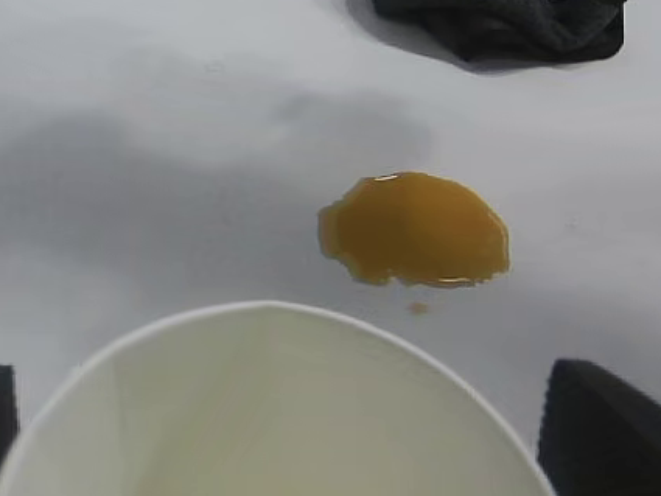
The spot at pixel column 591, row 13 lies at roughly 38.1 cm from the camera.
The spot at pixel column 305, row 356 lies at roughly 13.8 cm from the camera.
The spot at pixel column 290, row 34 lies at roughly 37.7 cm from the camera.
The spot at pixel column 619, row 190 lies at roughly 30.9 cm from the camera.
